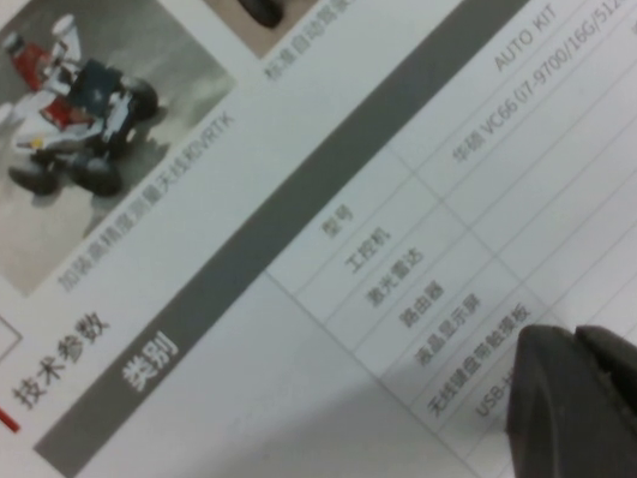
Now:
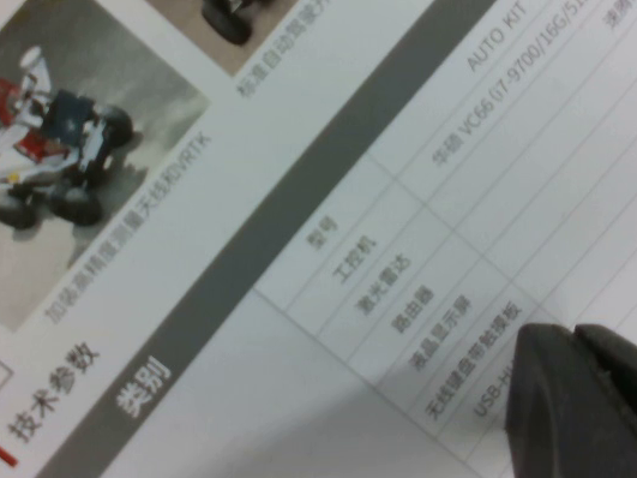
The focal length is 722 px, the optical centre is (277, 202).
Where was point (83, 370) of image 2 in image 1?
[91, 340]
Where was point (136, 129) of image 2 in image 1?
[161, 104]
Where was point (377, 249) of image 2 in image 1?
[391, 241]
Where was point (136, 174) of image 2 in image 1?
[157, 149]
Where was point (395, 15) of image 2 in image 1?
[426, 9]
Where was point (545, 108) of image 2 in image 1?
[568, 113]
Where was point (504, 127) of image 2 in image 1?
[526, 129]
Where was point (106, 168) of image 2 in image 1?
[128, 141]
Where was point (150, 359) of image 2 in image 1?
[158, 334]
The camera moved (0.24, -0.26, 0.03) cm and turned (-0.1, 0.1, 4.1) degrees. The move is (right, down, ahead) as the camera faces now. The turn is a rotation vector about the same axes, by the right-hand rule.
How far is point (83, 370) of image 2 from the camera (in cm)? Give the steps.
Match in image 1: (91, 340)
Lens distortion: small
Corrected for the turn = (91, 340) rotated by (0.1, -0.1, -4.1) degrees = (100, 352)
Parallax in y = 352 - 370 = -18 px
Pixels from centre = 352 - 202 = 150 px
Depth = (focal length × move down - pixels from centre × move ahead) / parallax = (722 × (-0.26) - 150 × 0.03) / (-18) = (-187.72 - 4.5) / (-18) = -192.22 / (-18) = 10.7 cm
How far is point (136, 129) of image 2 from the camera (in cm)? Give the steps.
Match in image 1: (161, 104)
Lens distortion: small
Corrected for the turn = (161, 104) rotated by (0.1, -0.1, -4.1) degrees = (153, 111)
Parallax in y = 111 - 129 = -18 px
Pixels from centre = 111 - 202 = -91 px
Depth = (focal length × move down - pixels from centre × move ahead) / parallax = (722 × (-0.26) - (-91) × 0.03) / (-18) = (-187.72 - (-2.73)) / (-18) = -184.99 / (-18) = 10.3 cm
